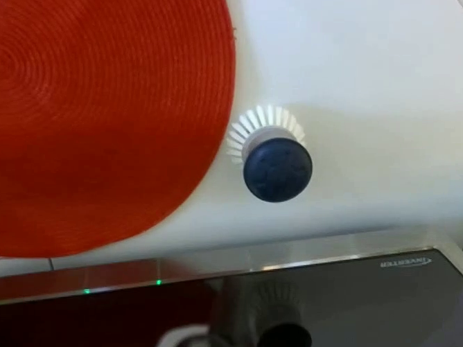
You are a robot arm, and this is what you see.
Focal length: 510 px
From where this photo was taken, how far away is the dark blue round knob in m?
roughly 0.411 m

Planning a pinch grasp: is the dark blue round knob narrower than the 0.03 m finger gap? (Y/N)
N

